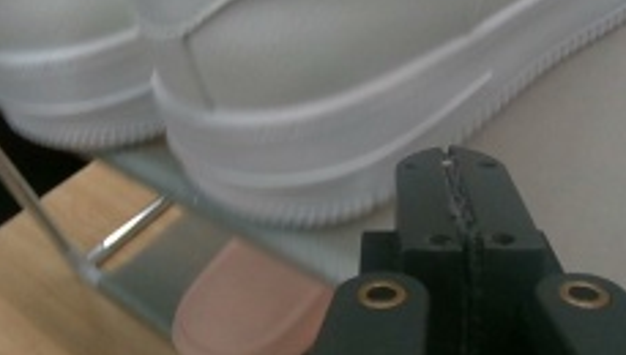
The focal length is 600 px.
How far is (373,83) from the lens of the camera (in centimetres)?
15.4

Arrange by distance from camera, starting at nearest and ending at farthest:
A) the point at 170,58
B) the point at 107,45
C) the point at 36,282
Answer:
the point at 170,58 < the point at 107,45 < the point at 36,282

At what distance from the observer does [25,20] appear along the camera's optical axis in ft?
0.62

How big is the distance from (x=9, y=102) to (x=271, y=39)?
0.366ft

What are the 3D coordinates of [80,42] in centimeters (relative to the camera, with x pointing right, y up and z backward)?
(-7.0, 4.2, -19.2)

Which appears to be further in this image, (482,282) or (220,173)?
(220,173)

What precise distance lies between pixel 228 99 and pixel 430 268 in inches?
3.50

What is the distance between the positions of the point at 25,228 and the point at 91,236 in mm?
68

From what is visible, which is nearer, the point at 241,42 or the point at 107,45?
the point at 241,42

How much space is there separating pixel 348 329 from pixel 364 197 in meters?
0.10

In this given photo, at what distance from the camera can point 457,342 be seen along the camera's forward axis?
7.8 centimetres

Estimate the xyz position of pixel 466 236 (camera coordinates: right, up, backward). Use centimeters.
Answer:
(2.1, -0.8, -7.9)

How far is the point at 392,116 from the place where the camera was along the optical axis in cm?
15.9

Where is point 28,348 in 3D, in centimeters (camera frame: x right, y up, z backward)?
(-18.5, -11.3, -42.4)

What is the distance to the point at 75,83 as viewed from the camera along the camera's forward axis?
19.7cm

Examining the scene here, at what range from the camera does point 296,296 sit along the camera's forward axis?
35.2 cm

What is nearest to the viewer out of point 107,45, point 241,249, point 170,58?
point 170,58

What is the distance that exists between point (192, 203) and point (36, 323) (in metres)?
0.31

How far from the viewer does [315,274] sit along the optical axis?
155 mm

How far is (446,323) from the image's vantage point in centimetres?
7.8

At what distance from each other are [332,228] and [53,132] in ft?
0.34

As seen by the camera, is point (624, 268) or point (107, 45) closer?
point (624, 268)

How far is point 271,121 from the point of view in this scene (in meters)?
0.15
